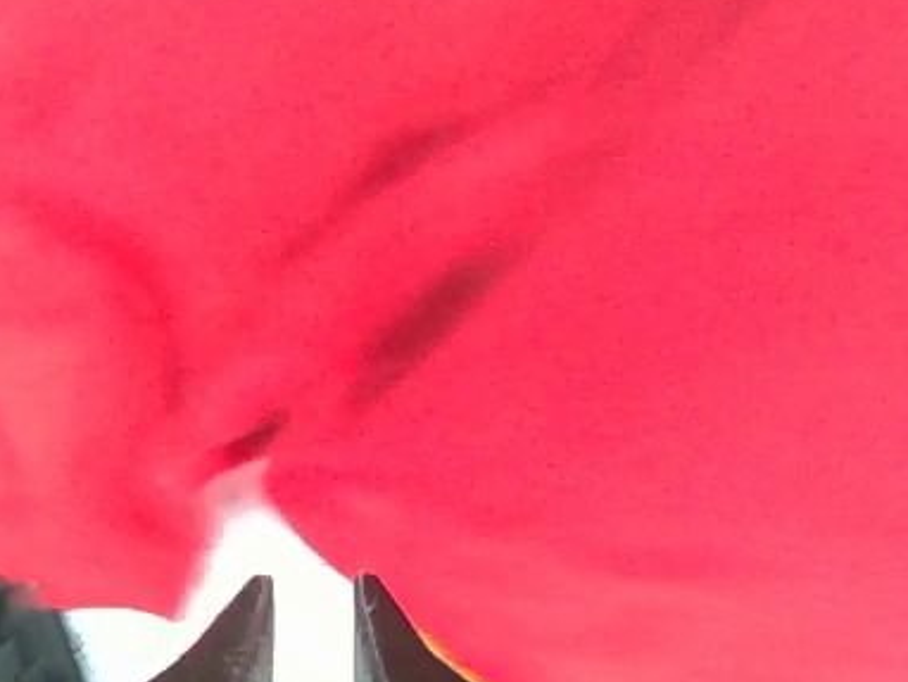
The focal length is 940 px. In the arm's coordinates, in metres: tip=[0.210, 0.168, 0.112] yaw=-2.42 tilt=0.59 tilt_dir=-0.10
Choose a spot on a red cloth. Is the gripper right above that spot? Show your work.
Red cloth: pixel (612, 245)
Spot straight below the gripper: (470, 403)
Error right in the image ≈ 0.027 m
Error up in the image ≈ 0.039 m
Image right, in the arm's axes = (cos(yaw), sin(yaw)) = (cos(-2.42), sin(-2.42)) = (-0.751, -0.661)
Image up, in the arm's axes = (-sin(yaw), cos(yaw)) = (0.661, -0.751)
Move = error right × image right + error up × image up = 0.027 × (-0.751, -0.661) + 0.039 × (0.661, -0.751) = (0.006, -0.047) m
Goal = tip + move = (0.210, 0.168) + (0.006, -0.047) = (0.216, 0.121) m
Length of the move = √(0.006² + (-0.047)²) = 0.047 m
Lined up (within 0.02 m)? 0.047 ≥ 0.02, so no
